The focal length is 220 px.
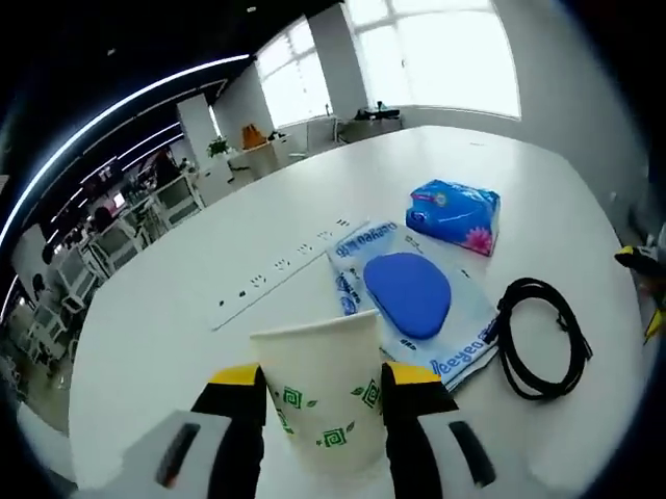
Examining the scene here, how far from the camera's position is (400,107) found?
2.004 m

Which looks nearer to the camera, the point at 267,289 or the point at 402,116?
the point at 267,289

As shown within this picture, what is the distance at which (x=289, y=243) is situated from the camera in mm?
350

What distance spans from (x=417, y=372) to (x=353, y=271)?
16.1 cm

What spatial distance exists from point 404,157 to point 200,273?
63.3cm

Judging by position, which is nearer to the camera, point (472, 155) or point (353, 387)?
point (353, 387)

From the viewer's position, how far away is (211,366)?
0.198m

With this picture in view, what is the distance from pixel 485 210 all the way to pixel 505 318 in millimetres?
144

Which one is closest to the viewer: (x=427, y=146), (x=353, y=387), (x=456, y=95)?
(x=353, y=387)

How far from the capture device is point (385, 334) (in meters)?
0.178

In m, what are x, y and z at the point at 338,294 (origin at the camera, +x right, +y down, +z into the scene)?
(0.008, 0.037, 0.244)

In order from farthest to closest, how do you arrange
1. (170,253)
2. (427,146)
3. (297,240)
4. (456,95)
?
(456,95) → (427,146) → (170,253) → (297,240)

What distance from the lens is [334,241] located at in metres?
0.325

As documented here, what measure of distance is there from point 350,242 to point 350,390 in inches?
8.11

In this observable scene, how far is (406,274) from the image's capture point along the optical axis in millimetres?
215

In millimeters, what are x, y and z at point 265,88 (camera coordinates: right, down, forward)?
(-1293, -3406, 3198)

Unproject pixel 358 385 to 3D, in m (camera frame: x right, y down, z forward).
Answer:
(0.012, 0.054, 0.086)

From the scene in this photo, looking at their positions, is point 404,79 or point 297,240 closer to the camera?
point 297,240

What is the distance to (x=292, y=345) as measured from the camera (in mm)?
86

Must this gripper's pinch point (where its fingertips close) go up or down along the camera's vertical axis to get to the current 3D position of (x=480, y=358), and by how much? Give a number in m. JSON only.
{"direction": "down", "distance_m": 0.028}

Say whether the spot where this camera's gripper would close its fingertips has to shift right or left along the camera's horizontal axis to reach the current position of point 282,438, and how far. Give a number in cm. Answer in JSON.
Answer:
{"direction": "left", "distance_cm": 3.8}

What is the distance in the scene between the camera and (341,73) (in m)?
2.193

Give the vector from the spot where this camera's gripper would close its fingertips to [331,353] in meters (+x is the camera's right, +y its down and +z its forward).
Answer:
(0.002, -0.012, -0.038)

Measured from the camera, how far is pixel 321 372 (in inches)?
3.31

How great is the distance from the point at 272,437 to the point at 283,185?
0.614 m

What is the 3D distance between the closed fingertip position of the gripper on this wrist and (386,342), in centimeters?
6.9

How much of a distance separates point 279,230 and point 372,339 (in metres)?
0.335
